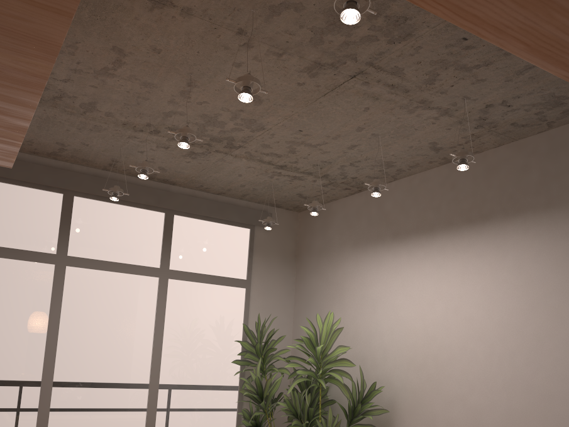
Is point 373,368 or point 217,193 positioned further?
point 217,193

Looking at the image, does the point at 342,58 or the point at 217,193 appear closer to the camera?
the point at 342,58

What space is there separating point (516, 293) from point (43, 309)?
4.09 m

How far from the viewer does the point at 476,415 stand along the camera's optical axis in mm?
4048

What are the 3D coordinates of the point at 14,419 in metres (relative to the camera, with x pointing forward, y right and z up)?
(4.78, -2.42, -1.84)

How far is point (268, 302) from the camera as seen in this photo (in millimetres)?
6352

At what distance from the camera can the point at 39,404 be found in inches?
193

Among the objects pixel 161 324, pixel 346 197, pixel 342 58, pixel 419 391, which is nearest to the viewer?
pixel 342 58

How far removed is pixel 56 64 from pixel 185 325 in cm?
306

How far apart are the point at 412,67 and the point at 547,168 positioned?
140 centimetres

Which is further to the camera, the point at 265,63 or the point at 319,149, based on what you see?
the point at 319,149

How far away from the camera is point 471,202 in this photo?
4.54 meters

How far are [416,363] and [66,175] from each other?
3698mm

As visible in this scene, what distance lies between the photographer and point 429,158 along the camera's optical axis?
4760 mm

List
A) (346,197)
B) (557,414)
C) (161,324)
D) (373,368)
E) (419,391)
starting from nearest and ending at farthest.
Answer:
(557,414)
(419,391)
(373,368)
(161,324)
(346,197)

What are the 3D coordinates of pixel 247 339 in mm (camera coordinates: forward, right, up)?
(6127, -419, -1411)

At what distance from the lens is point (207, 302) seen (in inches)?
234

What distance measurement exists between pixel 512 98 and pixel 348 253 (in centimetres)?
257

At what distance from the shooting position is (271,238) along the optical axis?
6531 millimetres

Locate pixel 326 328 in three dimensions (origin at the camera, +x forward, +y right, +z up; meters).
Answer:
(4.74, 0.37, -1.00)

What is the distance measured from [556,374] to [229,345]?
3422 mm

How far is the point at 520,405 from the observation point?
3768 millimetres

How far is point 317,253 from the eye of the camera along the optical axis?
629 centimetres
